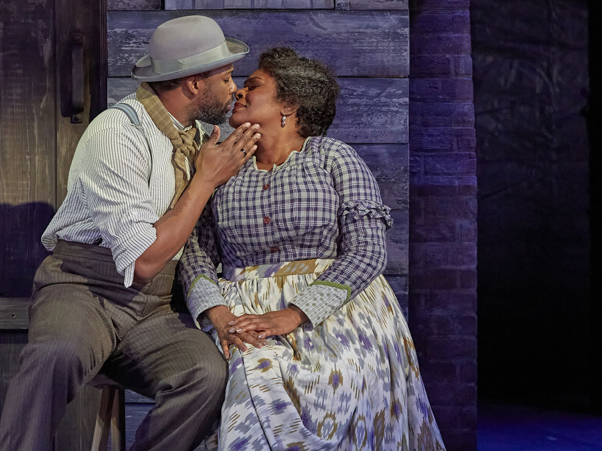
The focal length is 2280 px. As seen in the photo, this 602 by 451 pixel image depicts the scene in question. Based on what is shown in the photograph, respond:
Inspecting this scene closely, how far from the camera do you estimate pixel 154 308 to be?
629cm

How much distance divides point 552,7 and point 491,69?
0.50 metres

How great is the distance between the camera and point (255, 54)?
711 centimetres

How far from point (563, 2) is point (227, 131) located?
20.3 feet

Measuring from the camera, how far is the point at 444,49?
839 cm

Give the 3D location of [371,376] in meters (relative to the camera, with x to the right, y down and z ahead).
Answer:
(0.18, 0.39, 5.95)

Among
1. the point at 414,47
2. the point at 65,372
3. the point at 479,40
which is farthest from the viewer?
the point at 479,40

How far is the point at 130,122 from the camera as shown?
614 centimetres

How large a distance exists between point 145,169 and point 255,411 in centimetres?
80

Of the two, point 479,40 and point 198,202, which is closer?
point 198,202

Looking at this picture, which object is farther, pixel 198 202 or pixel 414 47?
pixel 414 47

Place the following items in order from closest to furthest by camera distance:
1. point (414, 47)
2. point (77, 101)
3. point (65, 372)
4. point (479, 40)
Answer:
point (65, 372) < point (77, 101) < point (414, 47) < point (479, 40)

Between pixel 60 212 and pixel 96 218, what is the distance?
0.98 feet

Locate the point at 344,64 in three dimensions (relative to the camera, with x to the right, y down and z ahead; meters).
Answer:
(0.14, -0.50, 7.16)

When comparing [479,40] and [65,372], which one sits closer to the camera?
[65,372]

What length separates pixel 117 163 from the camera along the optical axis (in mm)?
5941

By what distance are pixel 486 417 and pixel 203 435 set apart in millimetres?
6000

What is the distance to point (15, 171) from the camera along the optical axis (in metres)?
7.30

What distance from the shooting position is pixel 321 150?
637 cm

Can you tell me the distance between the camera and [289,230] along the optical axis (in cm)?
617

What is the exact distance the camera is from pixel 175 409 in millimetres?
5765

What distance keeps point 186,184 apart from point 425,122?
2.32 meters

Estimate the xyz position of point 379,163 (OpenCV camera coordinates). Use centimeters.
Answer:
(25, -20, 720)
